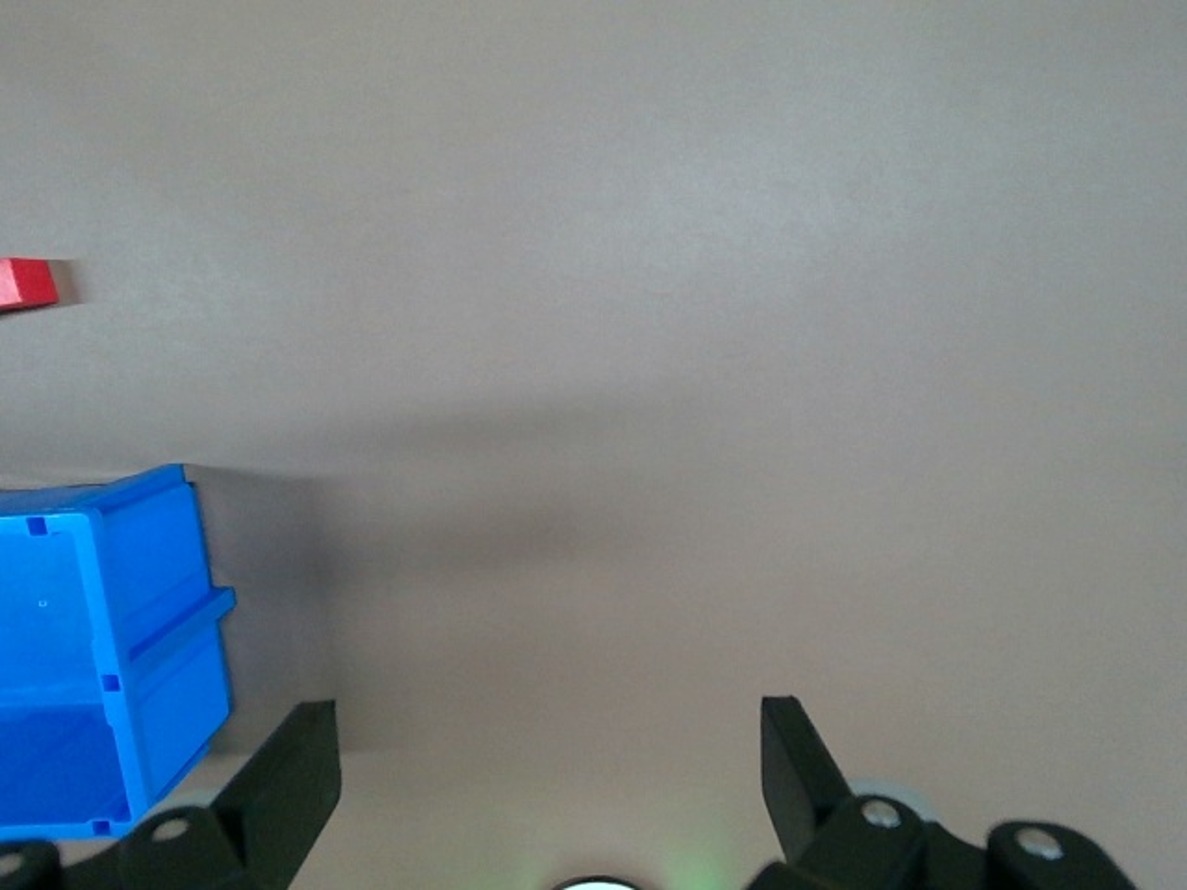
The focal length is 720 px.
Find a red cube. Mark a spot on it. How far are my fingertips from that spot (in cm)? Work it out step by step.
Where the fingertips would meet: at (550, 709), depth ≈ 16.4 cm
Red cube: at (30, 288), depth ≈ 56.6 cm
Ahead = object depth − fingertip depth = 56.6 − 16.4 = 40.2 cm
Right of the fingertips ≈ -44.1 cm
Down from the fingertips ≈ -18.7 cm
Distance = √(ahead² + right² + down²) = √(40.2² + (-44.1)² + (-18.7)²) = 62.5 cm
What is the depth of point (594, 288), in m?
0.575
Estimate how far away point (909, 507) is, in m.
0.601
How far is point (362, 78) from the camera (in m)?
0.548
